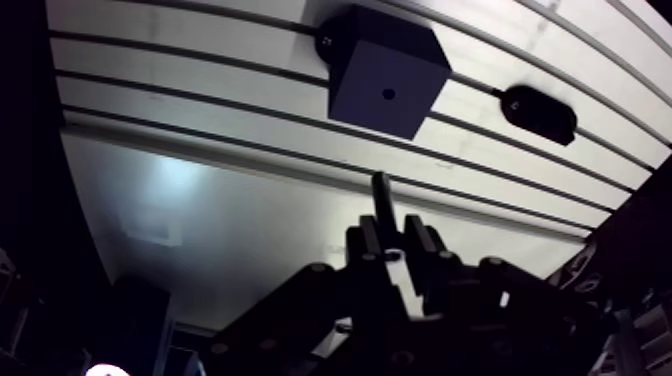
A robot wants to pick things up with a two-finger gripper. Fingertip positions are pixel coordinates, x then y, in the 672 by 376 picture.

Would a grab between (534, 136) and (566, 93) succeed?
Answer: Yes

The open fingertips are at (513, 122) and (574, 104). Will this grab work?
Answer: No

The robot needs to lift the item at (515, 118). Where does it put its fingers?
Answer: [[533, 139], [556, 84]]

